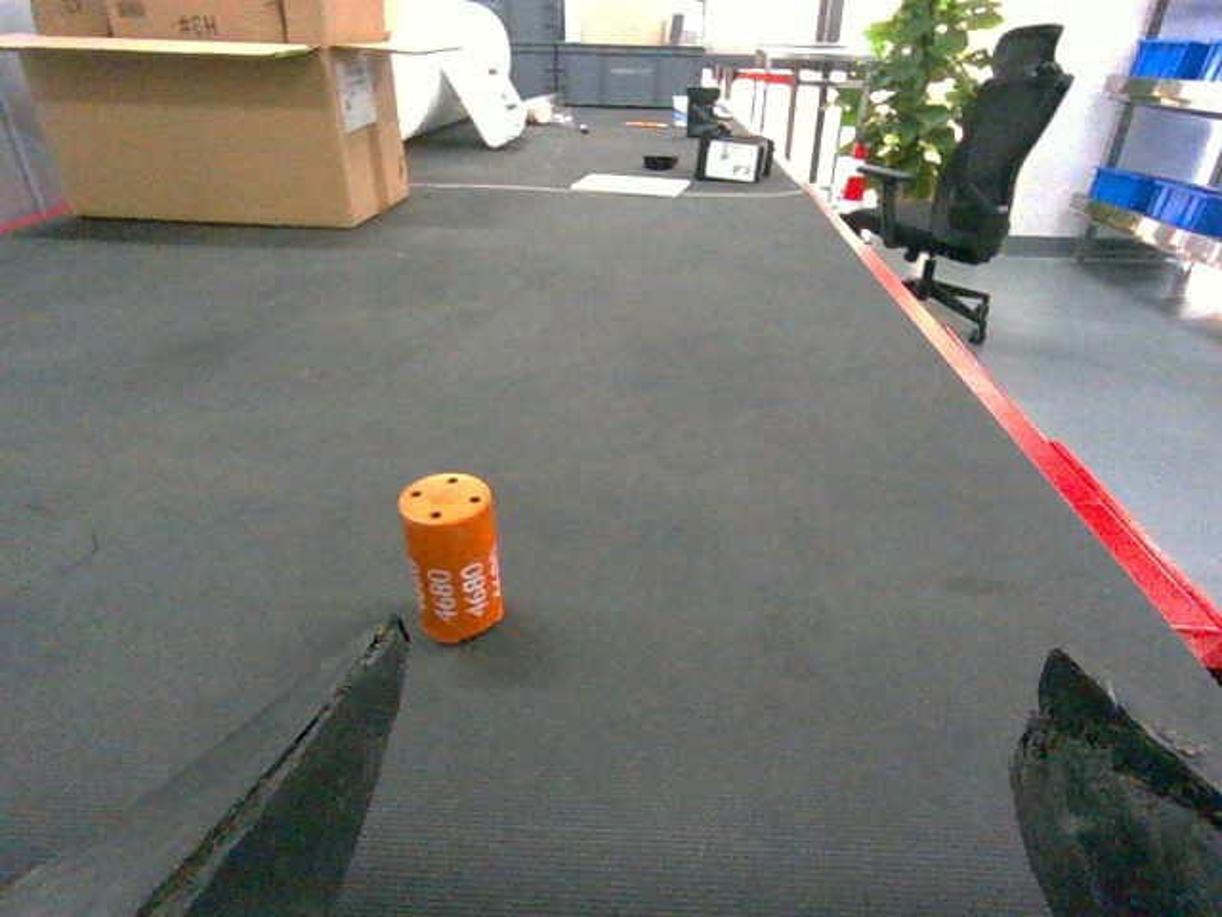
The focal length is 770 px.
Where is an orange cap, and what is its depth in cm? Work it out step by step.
Location: (451, 556)
Opposite edges: (439, 475), (471, 636)
Size in pixels = √((471 − 439)² + (636 − 475)²) = 164 px
Real size ≈ 8.7 cm
Distance from the camera = focal length × real size ÷ size in pixels = 770 × 8.7 ÷ 164 = 40.8 cm
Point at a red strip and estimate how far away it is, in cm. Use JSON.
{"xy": [1093, 509], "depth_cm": 54.8}
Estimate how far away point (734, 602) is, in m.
0.443
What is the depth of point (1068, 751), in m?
0.089
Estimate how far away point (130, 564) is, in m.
0.461
